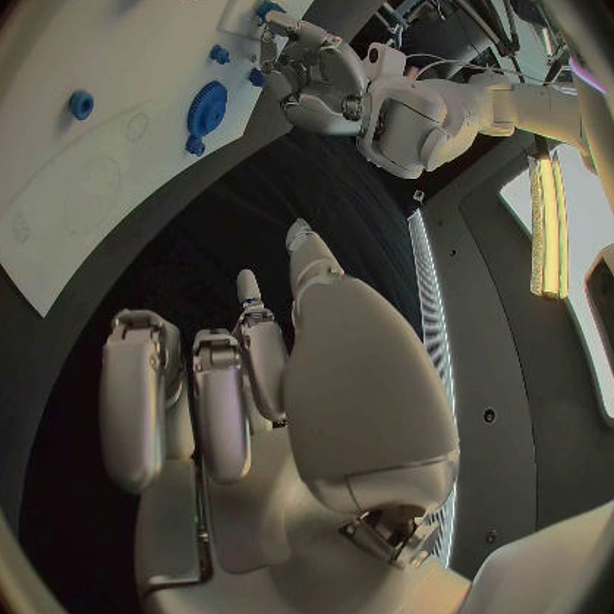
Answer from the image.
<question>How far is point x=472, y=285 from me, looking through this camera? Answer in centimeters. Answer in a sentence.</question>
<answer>From where the picture was taken, point x=472, y=285 is about 135 cm away.</answer>
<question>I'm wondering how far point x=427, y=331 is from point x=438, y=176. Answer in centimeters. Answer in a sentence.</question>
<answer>The vector from point x=438, y=176 to point x=427, y=331 has a length of 181 cm.</answer>
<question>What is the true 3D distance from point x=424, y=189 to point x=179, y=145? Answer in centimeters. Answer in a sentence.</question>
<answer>The distance of point x=424, y=189 from point x=179, y=145 is about 290 cm.</answer>
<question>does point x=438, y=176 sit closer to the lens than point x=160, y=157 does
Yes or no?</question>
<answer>No.</answer>
